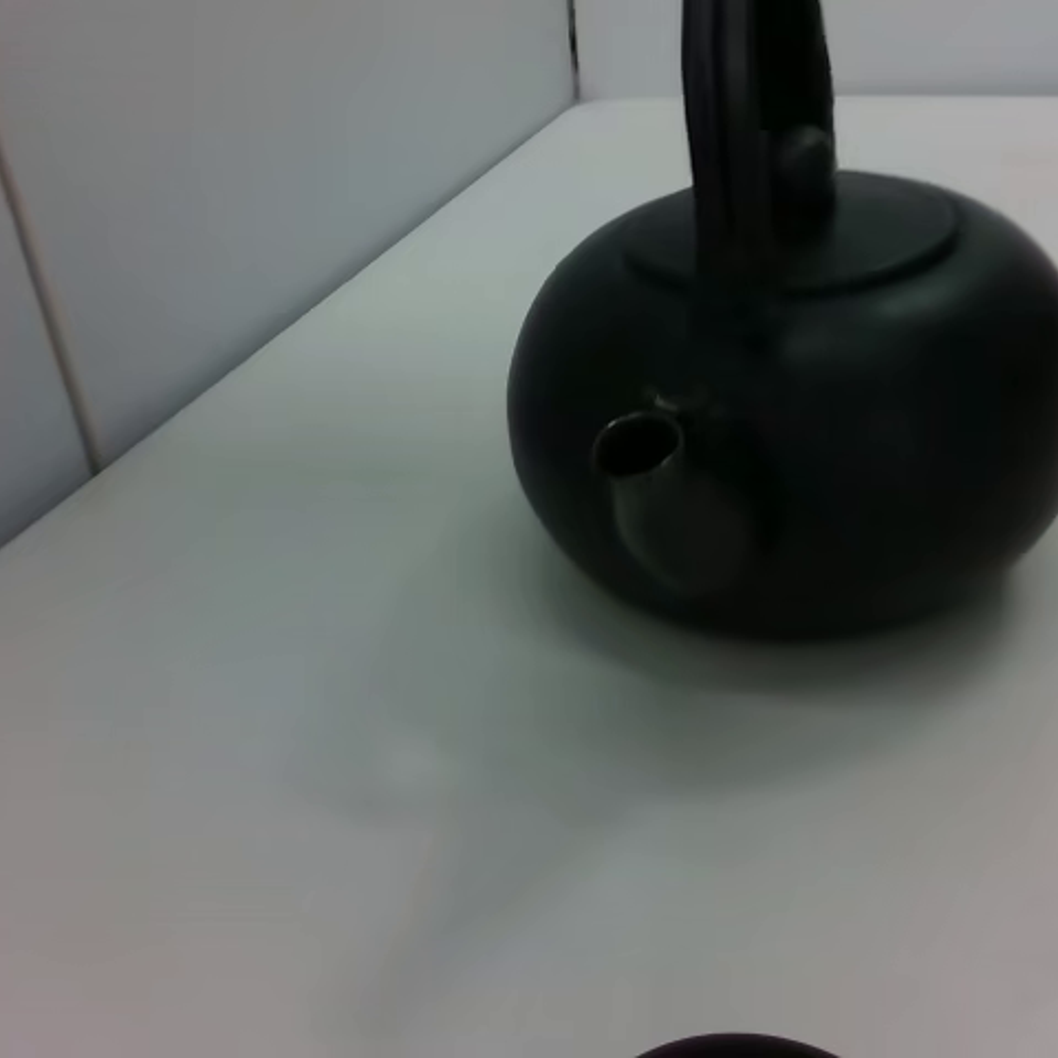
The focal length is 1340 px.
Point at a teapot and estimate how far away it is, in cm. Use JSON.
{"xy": [851, 422], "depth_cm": 27.1}
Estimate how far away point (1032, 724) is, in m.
0.28
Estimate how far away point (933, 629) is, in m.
0.31
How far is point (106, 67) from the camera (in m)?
0.41
